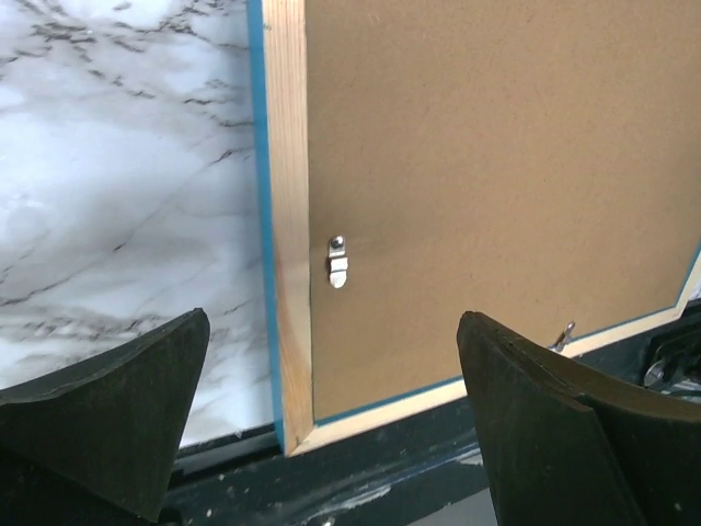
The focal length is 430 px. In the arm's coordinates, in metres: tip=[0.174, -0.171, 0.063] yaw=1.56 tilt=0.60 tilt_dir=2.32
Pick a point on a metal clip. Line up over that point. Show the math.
Metal clip: pixel (336, 246)
Going straight down, the gripper lands at: (295, 273)
Offset right in the image ≈ 0.021 m
Offset up in the image ≈ 0.006 m
Image right, in the arm's axes = (cos(yaw), sin(yaw)) = (cos(1.56), sin(1.56)) = (0.011, 1.000)
Image up, in the arm's axes = (-sin(yaw), cos(yaw)) = (-1.000, 0.011)
Move = offset right × image right + offset up × image up = 0.021 × (0.011, 1.000) + 0.006 × (-1.000, 0.011) = (-0.006, 0.021) m
New position = tip + move = (0.174, -0.171) + (-0.006, 0.021) = (0.168, -0.150) m
Length of the move = √((-0.006)² + 0.021²) = 0.022 m
Lined up before moving (within 0.02 m)? 0.022 ≥ 0.02, so no
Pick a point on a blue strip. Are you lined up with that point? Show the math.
Blue strip: pixel (256, 30)
Going straight down, the gripper lands at: (295, 273)
Offset right in the image ≈ -0.005 m
Offset up in the image ≈ 0.091 m
Image right, in the arm's axes = (cos(yaw), sin(yaw)) = (cos(1.56), sin(1.56)) = (0.011, 1.000)
Image up, in the arm's axes = (-sin(yaw), cos(yaw)) = (-1.000, 0.011)
Move = offset right × image right + offset up × image up = -0.005 × (0.011, 1.000) + 0.091 × (-1.000, 0.011) = (-0.091, -0.004) m
New position = tip + move = (0.174, -0.171) + (-0.091, -0.004) = (0.083, -0.175) m
Length of the move = √((-0.091)² + (-0.004)²) = 0.091 m
Lined up (within 0.02 m)? 0.091 ≥ 0.02, so no
